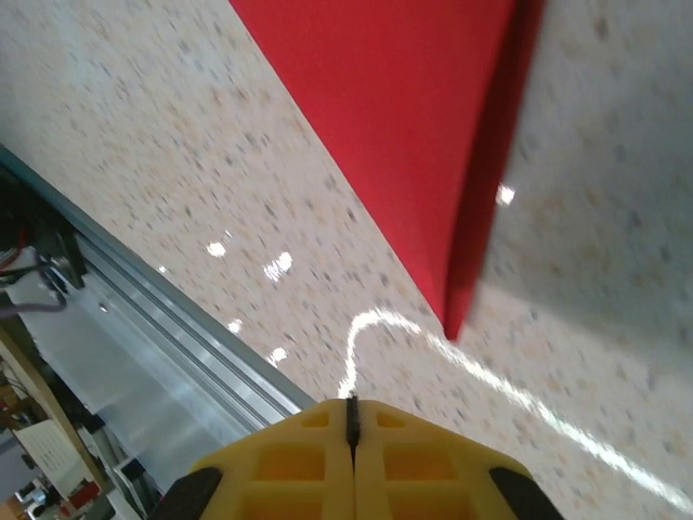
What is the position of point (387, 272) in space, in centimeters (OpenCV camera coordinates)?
(1.2, 0.2, 13.1)

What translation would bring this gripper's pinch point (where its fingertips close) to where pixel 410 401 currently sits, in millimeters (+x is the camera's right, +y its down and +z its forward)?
(21, 15, 61)

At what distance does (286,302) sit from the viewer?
0.176 meters

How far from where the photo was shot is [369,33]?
98 mm

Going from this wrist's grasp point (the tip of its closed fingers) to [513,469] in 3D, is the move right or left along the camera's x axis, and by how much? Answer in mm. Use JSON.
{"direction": "right", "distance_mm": 23}

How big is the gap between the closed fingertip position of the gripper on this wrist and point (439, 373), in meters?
0.053

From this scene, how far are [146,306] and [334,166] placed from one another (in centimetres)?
22.2

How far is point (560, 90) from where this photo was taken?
0.080 metres

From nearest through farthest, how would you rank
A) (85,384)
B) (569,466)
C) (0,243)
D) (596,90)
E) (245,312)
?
(596,90)
(569,466)
(245,312)
(0,243)
(85,384)

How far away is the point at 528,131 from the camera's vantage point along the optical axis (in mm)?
87

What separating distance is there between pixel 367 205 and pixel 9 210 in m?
0.359

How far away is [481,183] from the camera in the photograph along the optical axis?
0.322 ft

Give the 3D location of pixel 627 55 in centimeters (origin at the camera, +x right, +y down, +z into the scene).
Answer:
(4.8, -3.5, 7.1)

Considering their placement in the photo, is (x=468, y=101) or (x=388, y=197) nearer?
(x=468, y=101)

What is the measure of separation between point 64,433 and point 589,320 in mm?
1856

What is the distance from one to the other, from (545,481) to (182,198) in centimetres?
17.7

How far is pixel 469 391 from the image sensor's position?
0.133 m

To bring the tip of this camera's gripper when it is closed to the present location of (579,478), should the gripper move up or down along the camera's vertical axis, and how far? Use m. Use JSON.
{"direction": "down", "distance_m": 0.027}

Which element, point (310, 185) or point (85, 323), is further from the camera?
point (85, 323)

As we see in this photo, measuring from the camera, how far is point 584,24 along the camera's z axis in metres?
0.073

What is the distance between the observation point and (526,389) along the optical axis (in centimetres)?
11.8

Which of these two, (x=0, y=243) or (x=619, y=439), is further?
(x=0, y=243)

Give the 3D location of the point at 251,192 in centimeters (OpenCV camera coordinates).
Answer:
(-3.5, -2.6, 15.6)

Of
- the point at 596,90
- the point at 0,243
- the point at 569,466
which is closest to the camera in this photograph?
the point at 596,90

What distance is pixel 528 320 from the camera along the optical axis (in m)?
0.107

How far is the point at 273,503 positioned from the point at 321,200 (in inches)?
3.68

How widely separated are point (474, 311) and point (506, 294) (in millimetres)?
12
